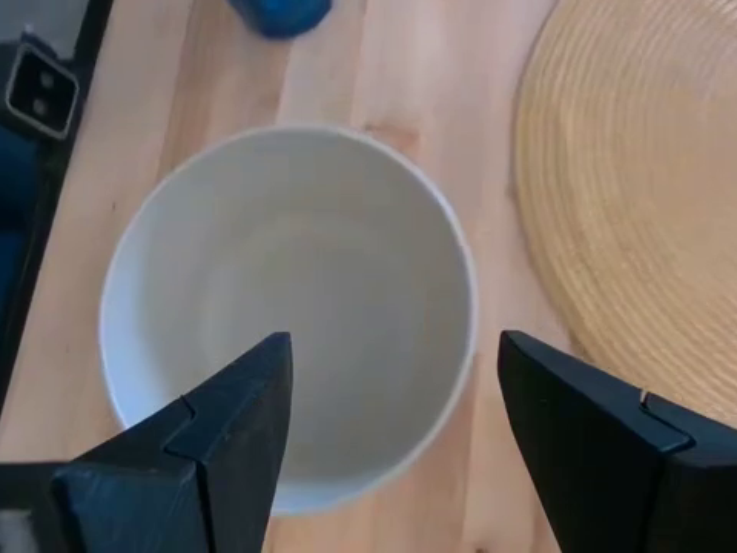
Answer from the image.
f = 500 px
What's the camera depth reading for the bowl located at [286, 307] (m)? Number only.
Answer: 0.279
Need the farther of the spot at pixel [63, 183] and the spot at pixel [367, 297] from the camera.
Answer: spot at pixel [63, 183]
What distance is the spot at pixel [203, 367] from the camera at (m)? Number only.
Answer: 0.280
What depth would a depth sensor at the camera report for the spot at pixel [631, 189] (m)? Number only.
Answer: 0.261
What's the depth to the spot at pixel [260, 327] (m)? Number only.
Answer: 0.279
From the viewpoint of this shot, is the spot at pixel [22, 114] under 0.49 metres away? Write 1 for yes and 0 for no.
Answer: 1
